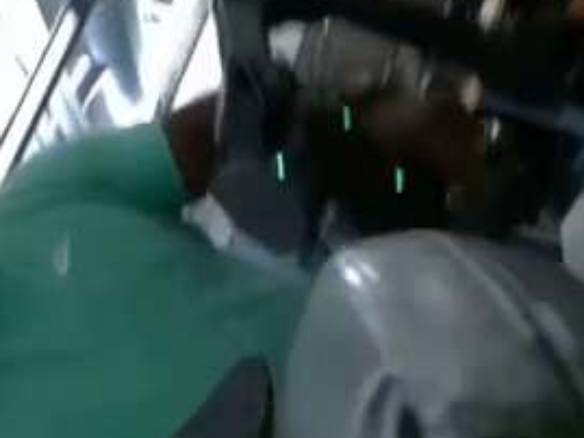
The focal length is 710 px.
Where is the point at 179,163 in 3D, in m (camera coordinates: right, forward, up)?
(-0.114, 0.712, 0.055)

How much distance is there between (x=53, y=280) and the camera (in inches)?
25.73

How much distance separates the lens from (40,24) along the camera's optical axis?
141.35 inches

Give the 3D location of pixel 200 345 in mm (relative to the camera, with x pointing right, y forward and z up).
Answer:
(-83, 629, -115)

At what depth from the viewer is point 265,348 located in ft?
2.082

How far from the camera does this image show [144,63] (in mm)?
3886

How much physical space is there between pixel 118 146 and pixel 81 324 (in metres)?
0.195

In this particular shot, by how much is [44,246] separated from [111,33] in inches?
133.37

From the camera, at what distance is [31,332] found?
2.077 ft

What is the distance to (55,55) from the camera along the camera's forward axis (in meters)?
3.586

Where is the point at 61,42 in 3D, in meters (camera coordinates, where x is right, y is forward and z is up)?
(-1.171, 3.604, 0.896)

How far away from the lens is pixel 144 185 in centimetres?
71.1

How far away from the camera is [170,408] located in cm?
59.8

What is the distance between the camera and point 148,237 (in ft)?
2.242
